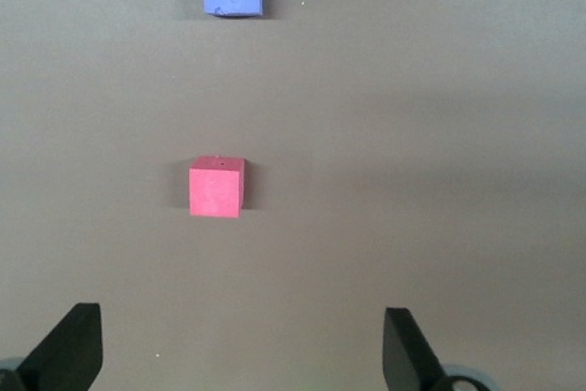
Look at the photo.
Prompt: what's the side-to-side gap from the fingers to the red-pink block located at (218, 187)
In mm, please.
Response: Left: 56 millimetres

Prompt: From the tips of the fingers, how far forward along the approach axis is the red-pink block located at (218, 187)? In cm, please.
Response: 40.9 centimetres

